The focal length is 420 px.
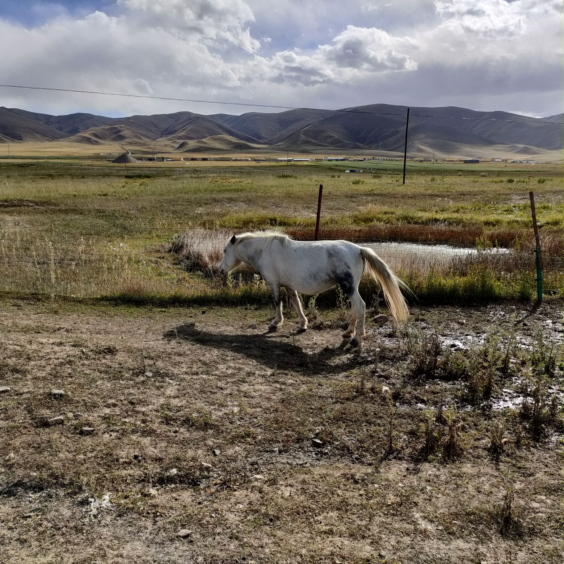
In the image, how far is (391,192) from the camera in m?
37.2

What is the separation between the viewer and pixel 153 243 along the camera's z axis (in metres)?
16.0

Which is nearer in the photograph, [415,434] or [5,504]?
[5,504]

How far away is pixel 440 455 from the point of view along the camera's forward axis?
4.29m

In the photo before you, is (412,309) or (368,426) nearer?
(368,426)

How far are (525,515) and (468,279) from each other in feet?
22.7

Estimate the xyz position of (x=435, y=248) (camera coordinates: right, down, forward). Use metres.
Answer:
(5.77, -1.25, 15.83)

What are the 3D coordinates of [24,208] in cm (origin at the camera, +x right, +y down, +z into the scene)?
(-1491, -425, 2438)

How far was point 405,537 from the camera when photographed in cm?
329

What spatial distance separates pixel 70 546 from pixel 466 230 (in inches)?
672

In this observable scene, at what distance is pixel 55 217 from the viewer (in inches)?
854

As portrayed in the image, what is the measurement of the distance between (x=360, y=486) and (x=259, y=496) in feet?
3.05

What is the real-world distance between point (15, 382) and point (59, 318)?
3098mm

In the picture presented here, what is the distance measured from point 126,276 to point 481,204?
989 inches

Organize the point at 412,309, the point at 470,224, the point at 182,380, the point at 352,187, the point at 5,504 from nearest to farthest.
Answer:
the point at 5,504 → the point at 182,380 → the point at 412,309 → the point at 470,224 → the point at 352,187

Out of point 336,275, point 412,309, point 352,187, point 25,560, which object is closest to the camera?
point 25,560

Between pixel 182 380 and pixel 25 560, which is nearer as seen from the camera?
pixel 25 560

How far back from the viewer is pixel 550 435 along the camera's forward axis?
465 cm

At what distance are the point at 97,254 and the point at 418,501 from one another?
35.2 ft

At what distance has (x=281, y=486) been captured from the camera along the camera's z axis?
388cm

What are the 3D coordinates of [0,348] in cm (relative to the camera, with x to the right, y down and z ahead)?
(-423, 100, 632)

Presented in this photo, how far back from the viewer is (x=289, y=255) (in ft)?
25.4

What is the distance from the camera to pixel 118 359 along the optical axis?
627 centimetres
